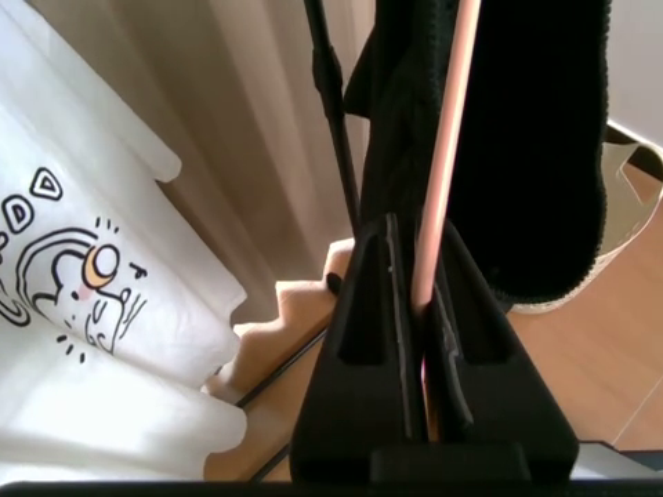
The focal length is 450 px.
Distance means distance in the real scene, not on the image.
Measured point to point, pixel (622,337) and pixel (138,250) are 42 in apart.
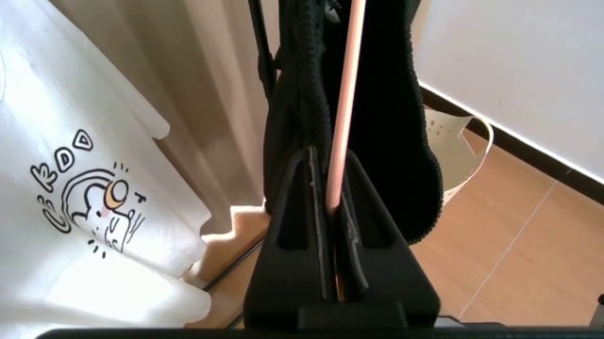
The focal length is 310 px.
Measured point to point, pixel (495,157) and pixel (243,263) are 45 in apart.
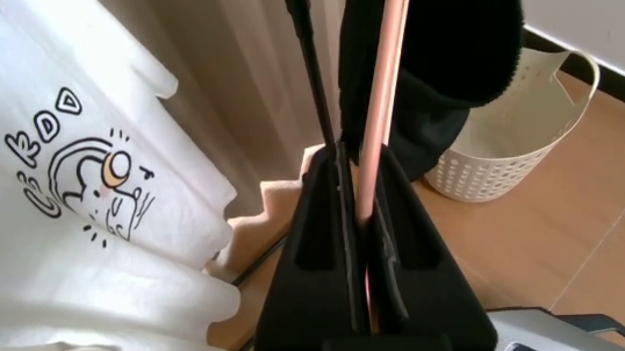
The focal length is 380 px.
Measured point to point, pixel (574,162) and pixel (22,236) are 52 in apart.
